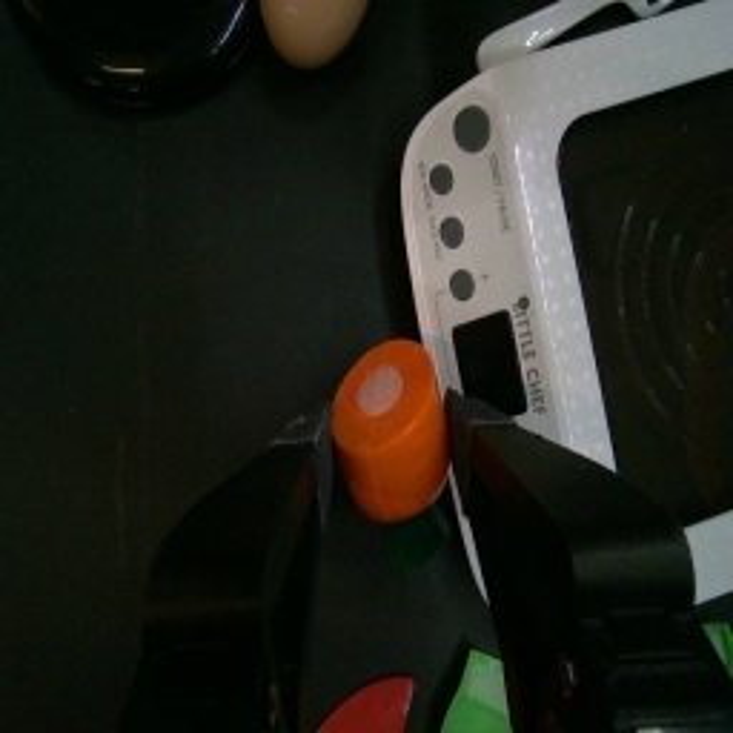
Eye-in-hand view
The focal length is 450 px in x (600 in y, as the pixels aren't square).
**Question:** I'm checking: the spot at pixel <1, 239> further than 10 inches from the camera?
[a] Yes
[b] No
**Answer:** b

